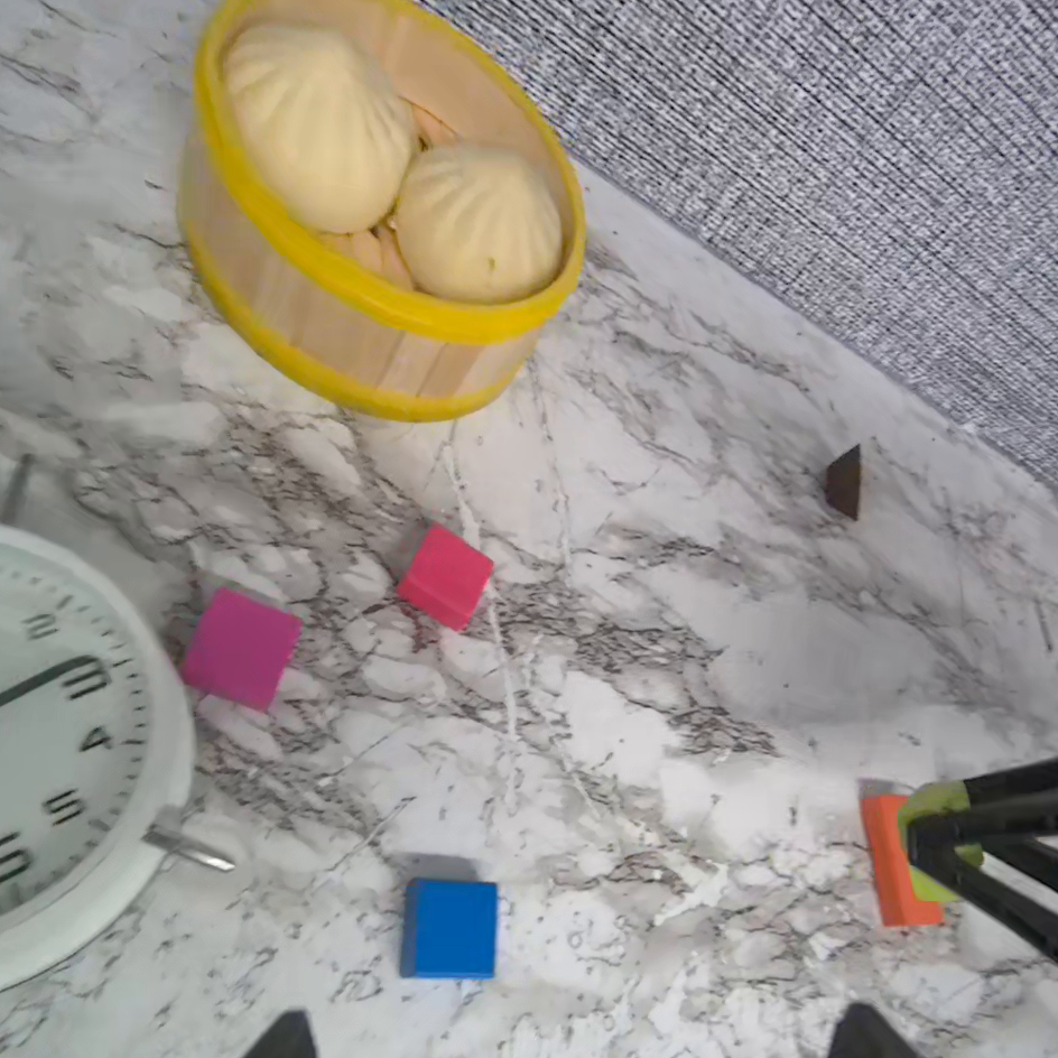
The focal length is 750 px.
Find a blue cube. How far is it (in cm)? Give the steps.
Position in the image: (445, 906)
Edges: (405, 927), (496, 931)
Size in pixels = sqrt((496 - 405)^2 + (931 - 927)^2) = 91 px
Real size ≈ 3.1 cm
Distance = focal length * real size / size in pixels = 750 * 3.1 / 91 = 25.5 cm
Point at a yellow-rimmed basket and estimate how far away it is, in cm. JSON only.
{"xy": [408, 355], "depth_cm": 30.1}
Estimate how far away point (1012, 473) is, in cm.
62.3
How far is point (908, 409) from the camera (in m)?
0.574
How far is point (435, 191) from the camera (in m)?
0.310
